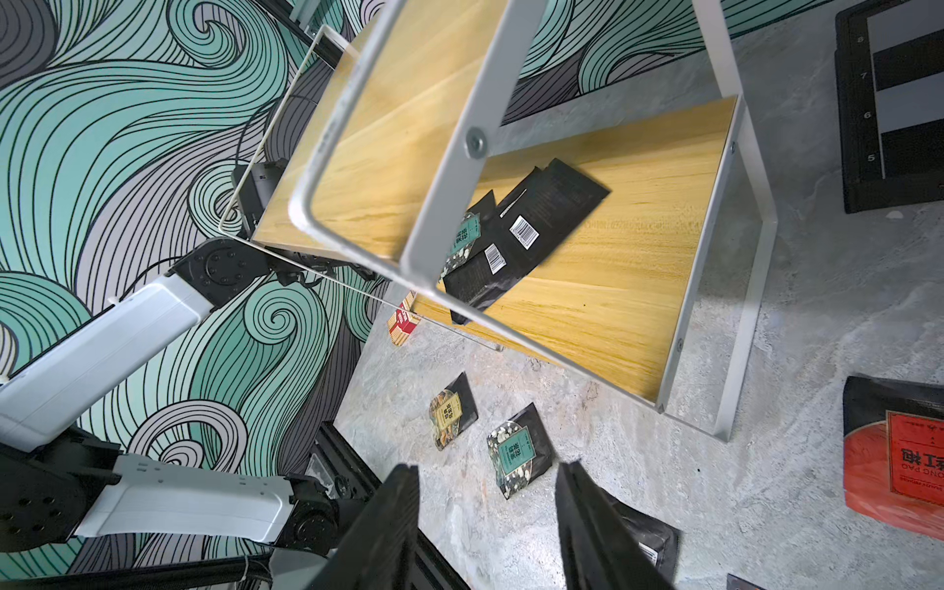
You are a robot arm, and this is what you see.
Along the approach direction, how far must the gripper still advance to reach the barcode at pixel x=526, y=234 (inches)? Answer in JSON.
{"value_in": 8.6}

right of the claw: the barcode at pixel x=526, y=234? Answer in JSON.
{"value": true}

